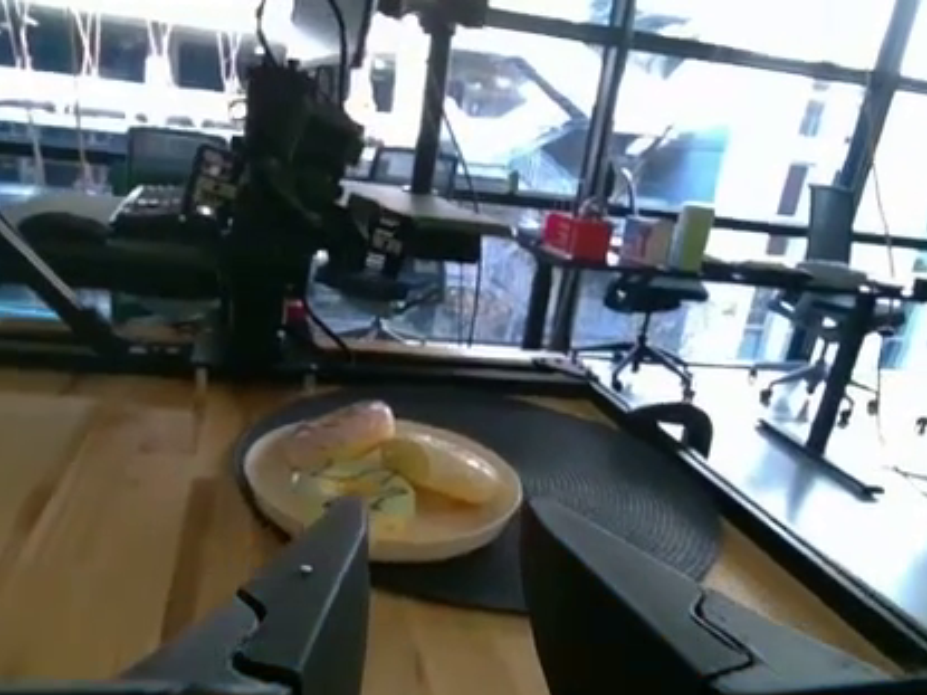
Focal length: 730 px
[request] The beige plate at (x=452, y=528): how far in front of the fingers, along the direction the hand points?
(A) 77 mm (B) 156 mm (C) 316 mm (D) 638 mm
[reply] C
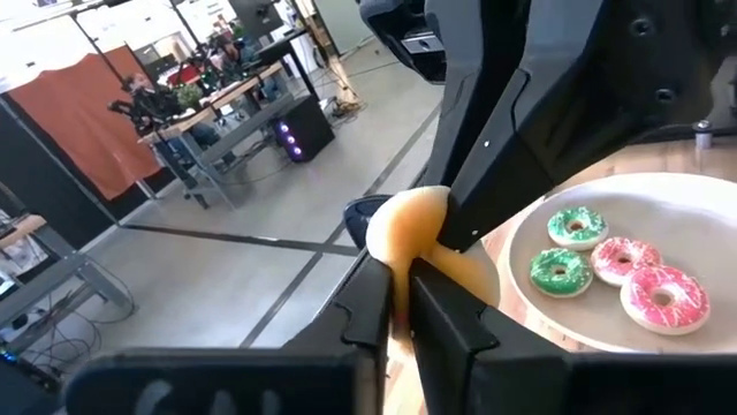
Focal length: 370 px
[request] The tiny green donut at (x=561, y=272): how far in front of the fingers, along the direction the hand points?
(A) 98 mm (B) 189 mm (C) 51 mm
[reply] B
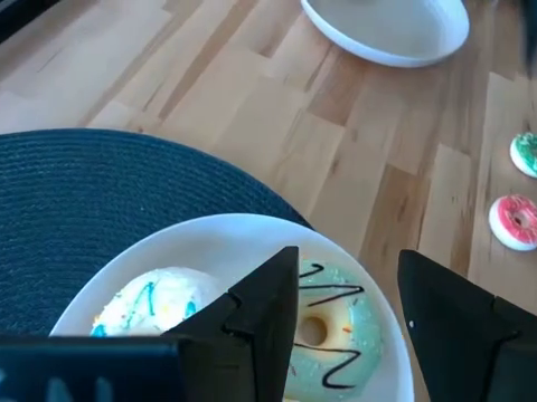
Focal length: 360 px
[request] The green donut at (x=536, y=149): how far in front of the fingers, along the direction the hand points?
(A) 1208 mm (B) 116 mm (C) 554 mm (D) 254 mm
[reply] D
